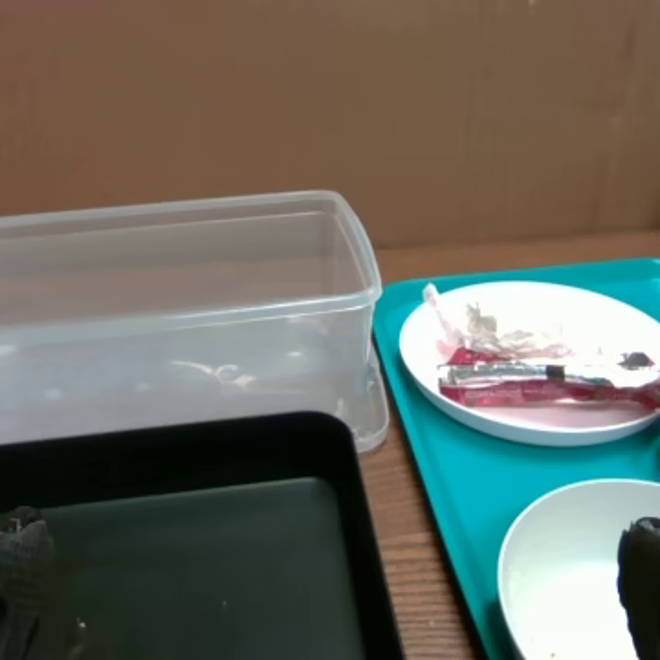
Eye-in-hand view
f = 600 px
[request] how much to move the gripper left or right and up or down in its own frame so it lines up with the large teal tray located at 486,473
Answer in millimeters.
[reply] Right by 83 millimeters / down by 146 millimeters.
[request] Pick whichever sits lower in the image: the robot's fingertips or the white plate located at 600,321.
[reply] The robot's fingertips.
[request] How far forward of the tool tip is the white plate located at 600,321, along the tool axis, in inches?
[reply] 13.2 inches.
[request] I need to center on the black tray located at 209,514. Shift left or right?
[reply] Left.
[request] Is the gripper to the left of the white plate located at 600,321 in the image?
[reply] Yes.
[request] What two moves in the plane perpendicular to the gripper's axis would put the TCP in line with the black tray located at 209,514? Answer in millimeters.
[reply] Left by 68 millimeters / down by 154 millimeters.
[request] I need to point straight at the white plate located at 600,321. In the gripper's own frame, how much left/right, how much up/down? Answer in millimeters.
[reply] Right by 197 millimeters / down by 118 millimeters.
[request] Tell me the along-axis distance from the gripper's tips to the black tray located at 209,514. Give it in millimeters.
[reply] 170 millimeters.
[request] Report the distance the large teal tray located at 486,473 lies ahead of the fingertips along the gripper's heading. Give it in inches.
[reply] 7.6 inches.
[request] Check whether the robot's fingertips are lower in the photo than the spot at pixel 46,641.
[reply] No.
